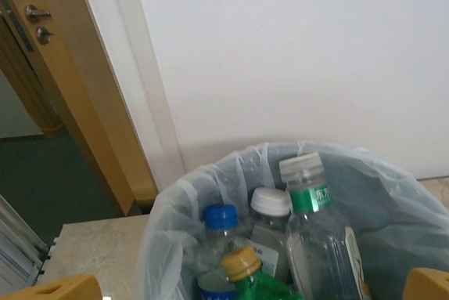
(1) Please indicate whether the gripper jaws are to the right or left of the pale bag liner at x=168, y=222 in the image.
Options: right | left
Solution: right
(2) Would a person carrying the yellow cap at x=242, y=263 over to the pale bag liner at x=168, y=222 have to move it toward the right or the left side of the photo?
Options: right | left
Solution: left
